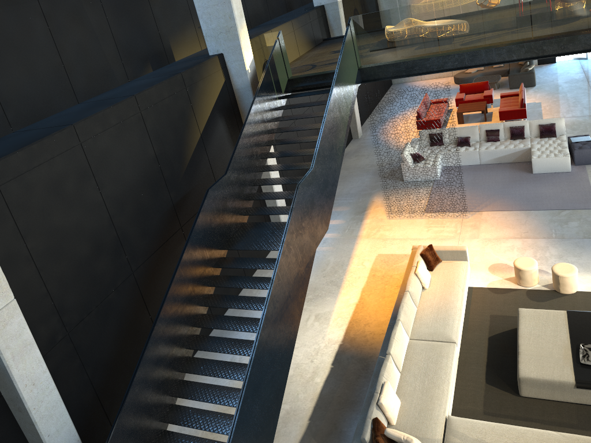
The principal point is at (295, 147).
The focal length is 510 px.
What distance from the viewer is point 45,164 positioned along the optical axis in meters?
6.89

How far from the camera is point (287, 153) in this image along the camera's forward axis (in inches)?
412

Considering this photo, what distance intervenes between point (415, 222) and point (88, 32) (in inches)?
322

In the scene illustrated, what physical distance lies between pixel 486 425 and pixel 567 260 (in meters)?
4.35

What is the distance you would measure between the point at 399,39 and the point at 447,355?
1364 centimetres

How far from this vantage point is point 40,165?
6819 mm

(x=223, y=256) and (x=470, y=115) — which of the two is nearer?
(x=223, y=256)

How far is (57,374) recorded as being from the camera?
6.82 meters

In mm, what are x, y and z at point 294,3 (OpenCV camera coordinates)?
(-31, -5113, 17926)

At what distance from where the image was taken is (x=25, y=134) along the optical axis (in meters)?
7.53

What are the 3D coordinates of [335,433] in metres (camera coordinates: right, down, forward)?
(0.57, 4.06, 7.18)

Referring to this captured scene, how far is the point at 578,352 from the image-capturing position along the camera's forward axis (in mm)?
6993

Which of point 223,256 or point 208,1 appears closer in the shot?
point 223,256

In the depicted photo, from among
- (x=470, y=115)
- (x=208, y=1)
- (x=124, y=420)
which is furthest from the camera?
(x=470, y=115)

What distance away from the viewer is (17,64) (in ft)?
26.5

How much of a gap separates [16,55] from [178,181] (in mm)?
3373

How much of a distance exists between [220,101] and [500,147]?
25.6 ft

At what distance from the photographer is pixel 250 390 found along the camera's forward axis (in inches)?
247

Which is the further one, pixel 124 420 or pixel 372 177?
pixel 372 177

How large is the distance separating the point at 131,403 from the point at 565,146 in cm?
1146

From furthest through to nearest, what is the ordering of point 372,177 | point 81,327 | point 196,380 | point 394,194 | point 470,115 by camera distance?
point 470,115
point 372,177
point 394,194
point 196,380
point 81,327

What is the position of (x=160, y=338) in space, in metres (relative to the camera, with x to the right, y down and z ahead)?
(-1.97, 2.79, 7.40)

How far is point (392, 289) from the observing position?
988 centimetres
